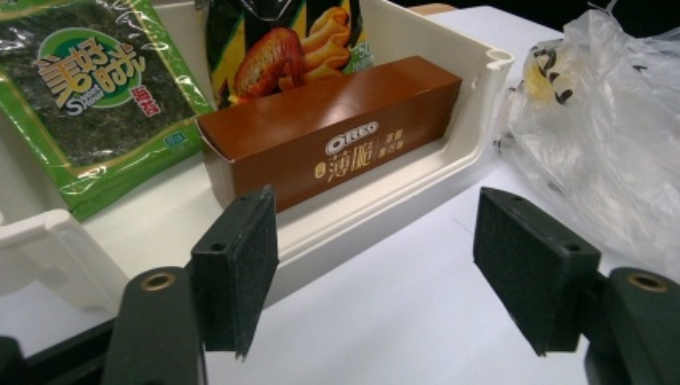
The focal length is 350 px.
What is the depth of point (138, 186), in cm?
22.8
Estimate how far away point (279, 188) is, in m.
0.21
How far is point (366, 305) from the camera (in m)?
0.18
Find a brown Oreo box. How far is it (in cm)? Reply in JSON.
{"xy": [295, 140], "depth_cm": 19.1}
